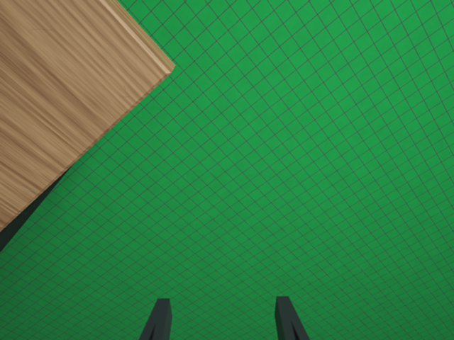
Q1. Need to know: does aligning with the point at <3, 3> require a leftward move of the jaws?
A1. Yes.

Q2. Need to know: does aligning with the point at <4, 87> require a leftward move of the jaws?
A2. Yes.

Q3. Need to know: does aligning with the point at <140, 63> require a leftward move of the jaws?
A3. Yes.

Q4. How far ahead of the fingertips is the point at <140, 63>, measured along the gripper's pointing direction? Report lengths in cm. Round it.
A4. Around 16 cm.

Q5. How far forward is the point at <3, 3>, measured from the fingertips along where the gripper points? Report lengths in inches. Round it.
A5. Around 6 in.

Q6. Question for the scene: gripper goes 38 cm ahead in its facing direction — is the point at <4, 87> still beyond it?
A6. No.

